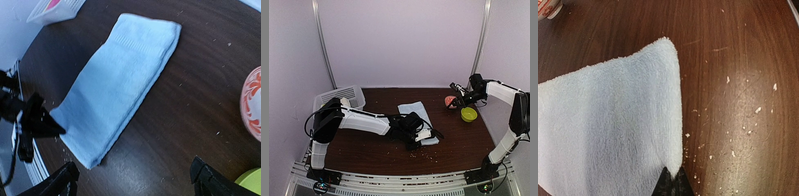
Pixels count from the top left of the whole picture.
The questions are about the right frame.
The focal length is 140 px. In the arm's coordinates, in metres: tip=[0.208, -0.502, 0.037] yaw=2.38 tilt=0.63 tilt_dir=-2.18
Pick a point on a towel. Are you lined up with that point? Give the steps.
Towel: at (611, 122)
Spot straight below the gripper: (675, 166)
Gap right in the picture: about -0.060 m
Gap up in the picture: about 0.038 m
Picture right, in the arm's axes = (cos(yaw), sin(yaw)) = (cos(2.38), sin(2.38)) = (-0.724, 0.690)
Picture up, in the arm's axes = (-sin(yaw), cos(yaw)) = (-0.690, -0.724)
Move = gap right * picture right + gap up * picture up = -0.060 * (-0.724, 0.690) + 0.038 * (-0.690, -0.724) = (0.017, -0.069) m
Target = tip + move = (0.208, -0.502) + (0.017, -0.069) = (0.225, -0.571) m
Distance to move = sqrt(0.017^2 + (-0.069)^2) = 0.071 m
Lined up (within 0.02 m)? 0.071 >= 0.02, so no
